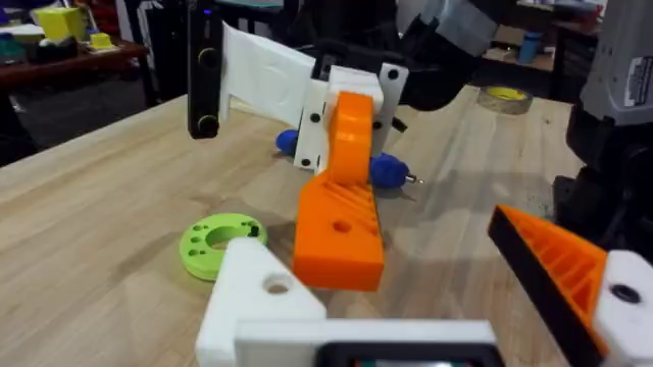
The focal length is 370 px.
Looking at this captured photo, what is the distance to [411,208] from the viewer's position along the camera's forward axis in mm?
480

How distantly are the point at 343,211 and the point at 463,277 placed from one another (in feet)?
0.86

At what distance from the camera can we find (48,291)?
345 millimetres

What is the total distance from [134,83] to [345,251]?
3.79 m

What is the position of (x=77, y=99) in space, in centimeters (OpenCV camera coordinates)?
(-200.4, -71.7, 302.0)

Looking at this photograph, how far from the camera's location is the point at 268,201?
0.48m

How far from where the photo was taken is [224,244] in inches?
15.86

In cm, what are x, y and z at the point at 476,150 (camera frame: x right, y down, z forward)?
(25.7, -6.2, 62.2)

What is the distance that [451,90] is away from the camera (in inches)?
13.44

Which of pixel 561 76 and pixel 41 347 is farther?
pixel 561 76

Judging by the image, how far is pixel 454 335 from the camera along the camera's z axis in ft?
0.33

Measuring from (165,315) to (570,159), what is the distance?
631 mm

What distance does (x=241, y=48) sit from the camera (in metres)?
0.31

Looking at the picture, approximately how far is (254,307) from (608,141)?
0.39 m

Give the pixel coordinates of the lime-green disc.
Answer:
[220, 243]

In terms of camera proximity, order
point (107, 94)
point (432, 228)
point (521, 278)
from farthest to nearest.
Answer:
1. point (107, 94)
2. point (432, 228)
3. point (521, 278)

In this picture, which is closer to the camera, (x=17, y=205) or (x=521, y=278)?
(x=521, y=278)

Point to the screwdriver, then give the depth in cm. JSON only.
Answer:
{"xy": [380, 169], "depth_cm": 49.0}

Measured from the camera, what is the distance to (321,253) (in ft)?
0.49
